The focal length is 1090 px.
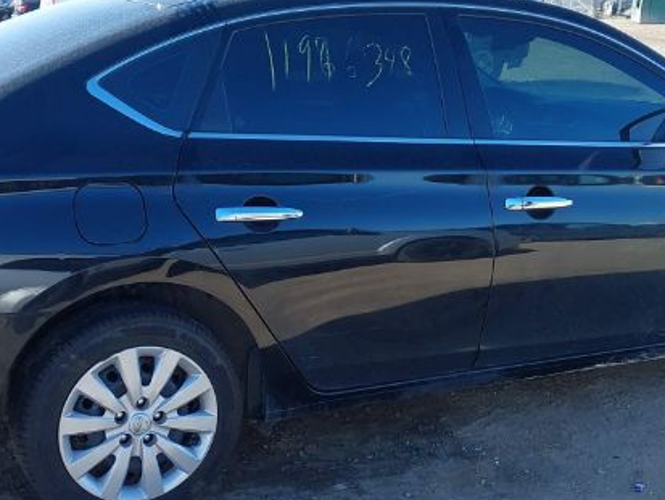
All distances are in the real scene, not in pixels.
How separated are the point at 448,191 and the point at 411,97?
367 mm

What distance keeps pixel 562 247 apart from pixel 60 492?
6.70 feet

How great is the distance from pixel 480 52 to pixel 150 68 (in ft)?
4.29

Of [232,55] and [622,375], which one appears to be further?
[622,375]

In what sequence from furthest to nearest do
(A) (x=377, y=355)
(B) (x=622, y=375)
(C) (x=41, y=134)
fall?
1. (B) (x=622, y=375)
2. (A) (x=377, y=355)
3. (C) (x=41, y=134)

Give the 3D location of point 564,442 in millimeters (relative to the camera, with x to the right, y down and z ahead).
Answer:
(919, 764, 4302)

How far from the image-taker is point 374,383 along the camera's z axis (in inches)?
157

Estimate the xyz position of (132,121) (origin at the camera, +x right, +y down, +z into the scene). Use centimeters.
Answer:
(-64, -41, 347)

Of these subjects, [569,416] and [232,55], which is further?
[569,416]

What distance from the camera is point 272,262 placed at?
3.61 meters

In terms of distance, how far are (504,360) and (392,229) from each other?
78 centimetres

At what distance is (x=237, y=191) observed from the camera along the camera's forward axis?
355 cm

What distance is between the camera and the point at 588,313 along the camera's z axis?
14.1 ft

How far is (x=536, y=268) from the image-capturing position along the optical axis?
4117 mm

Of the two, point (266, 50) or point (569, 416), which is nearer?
point (266, 50)

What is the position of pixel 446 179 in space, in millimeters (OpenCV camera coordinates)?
(408, -249, 3918)

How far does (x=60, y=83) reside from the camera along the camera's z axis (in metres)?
3.44

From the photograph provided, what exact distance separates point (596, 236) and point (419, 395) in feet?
3.03

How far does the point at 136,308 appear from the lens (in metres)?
3.48

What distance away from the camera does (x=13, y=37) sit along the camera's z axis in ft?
12.8

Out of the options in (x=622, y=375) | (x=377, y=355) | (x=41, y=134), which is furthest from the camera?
(x=622, y=375)

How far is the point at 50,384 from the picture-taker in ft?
11.0

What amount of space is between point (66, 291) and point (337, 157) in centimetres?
103
